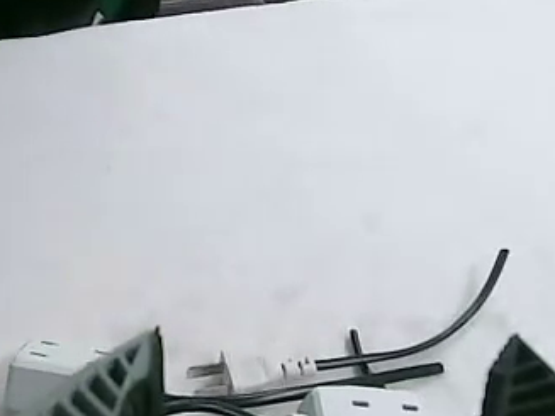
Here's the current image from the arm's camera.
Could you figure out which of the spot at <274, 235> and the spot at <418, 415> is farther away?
the spot at <274, 235>
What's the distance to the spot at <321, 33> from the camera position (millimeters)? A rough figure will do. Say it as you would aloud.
five hundred forty millimetres
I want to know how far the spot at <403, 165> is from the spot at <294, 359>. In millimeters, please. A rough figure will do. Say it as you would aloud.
one hundred fifty-seven millimetres
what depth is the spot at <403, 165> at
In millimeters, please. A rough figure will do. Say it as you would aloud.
four hundred forty-three millimetres
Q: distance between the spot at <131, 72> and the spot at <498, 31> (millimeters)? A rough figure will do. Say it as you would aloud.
two hundred seventy-eight millimetres
